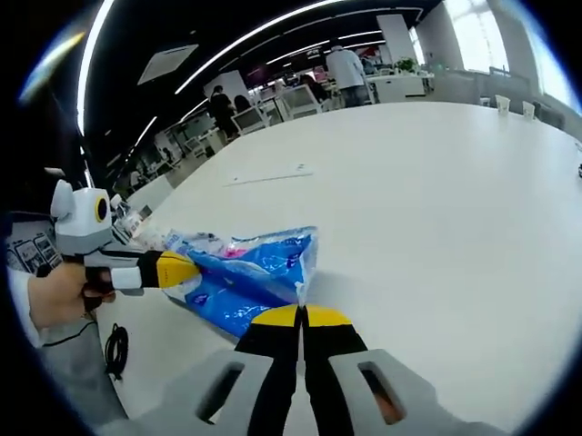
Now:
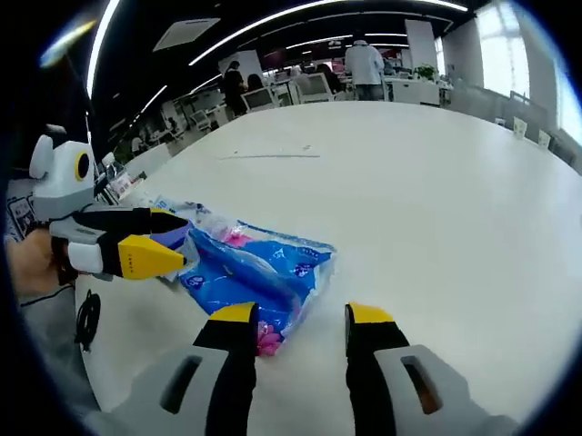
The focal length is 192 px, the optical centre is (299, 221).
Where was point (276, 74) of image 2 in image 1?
[262, 91]
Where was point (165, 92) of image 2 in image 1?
[156, 123]
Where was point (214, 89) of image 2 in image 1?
[203, 114]
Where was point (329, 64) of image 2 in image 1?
[311, 73]
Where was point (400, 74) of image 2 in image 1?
[381, 71]
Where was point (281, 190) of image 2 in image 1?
[283, 211]
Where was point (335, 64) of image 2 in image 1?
[316, 72]
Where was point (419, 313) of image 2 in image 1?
[417, 304]
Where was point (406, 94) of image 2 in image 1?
[390, 90]
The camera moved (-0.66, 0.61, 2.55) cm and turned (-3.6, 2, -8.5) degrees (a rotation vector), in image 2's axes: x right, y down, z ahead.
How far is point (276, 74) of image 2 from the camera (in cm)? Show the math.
Match in image 1: (262, 91)
Lens distortion: too large to triangulate
Depth by eye ≈ 276.2 cm
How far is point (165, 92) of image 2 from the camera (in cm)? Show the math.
Match in image 1: (156, 123)
Lens distortion: too large to triangulate
Depth by eye ≈ 365.7 cm
